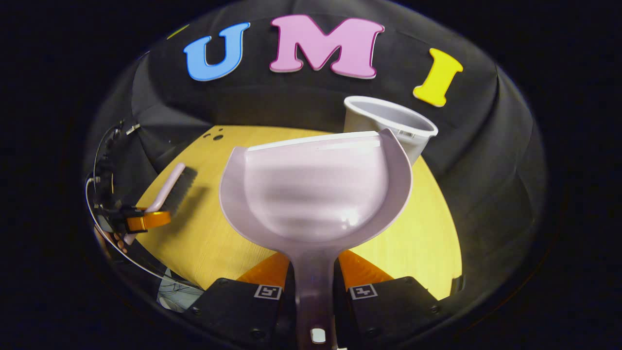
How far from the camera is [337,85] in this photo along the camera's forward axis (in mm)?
440

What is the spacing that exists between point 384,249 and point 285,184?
322mm

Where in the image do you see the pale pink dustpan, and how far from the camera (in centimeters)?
(316, 189), 17.1 centimeters

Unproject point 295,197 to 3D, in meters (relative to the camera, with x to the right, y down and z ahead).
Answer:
(-0.018, 0.024, 0.171)

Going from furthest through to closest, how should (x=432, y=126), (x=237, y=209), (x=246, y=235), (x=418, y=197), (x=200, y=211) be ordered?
(x=418, y=197) > (x=200, y=211) > (x=432, y=126) > (x=237, y=209) > (x=246, y=235)

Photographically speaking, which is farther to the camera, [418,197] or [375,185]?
[418,197]

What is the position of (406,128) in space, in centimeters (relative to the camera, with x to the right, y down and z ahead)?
(16.5, -10.0, 22.3)

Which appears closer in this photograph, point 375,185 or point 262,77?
point 375,185

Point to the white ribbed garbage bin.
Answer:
[388, 121]

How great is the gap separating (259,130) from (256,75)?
32.9 cm

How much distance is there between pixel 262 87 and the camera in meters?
0.470

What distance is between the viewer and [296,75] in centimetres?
42.1

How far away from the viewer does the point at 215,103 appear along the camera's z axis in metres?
0.530

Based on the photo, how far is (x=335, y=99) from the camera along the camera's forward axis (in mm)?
494

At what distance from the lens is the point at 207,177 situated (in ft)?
1.535

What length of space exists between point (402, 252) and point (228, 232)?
0.452 m

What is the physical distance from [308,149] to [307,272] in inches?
5.80

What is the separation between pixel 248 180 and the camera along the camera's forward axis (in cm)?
18.5

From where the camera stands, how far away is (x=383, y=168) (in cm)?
16.4

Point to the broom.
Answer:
(172,187)
